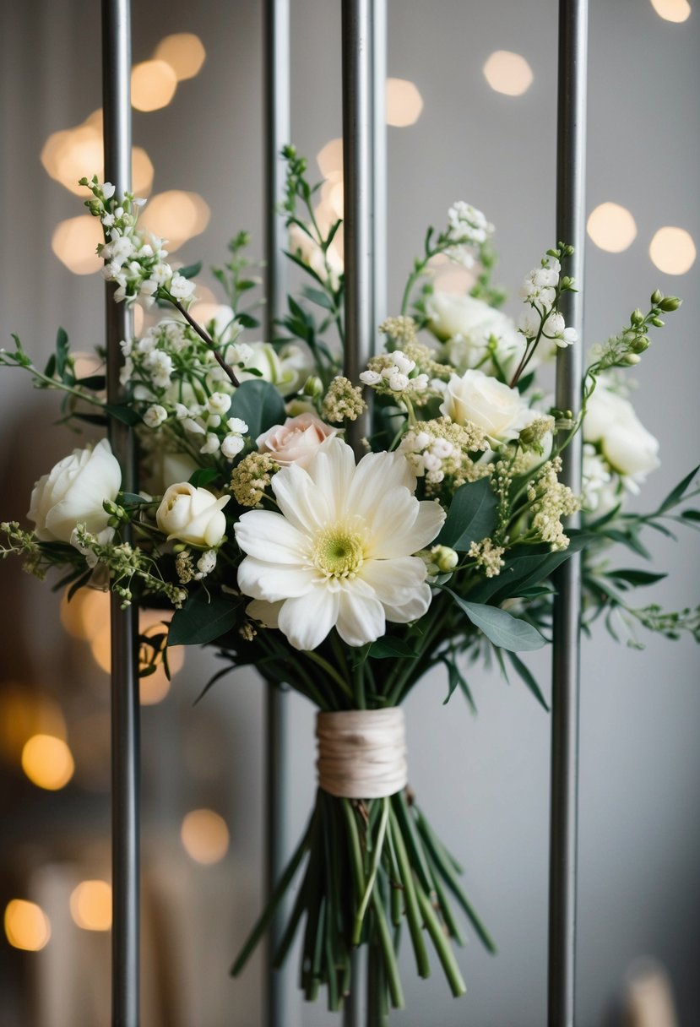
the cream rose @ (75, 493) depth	56.9 centimeters
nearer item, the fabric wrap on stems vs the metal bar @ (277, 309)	the fabric wrap on stems
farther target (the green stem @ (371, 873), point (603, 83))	point (603, 83)
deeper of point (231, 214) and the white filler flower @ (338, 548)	point (231, 214)
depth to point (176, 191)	77.4 centimeters
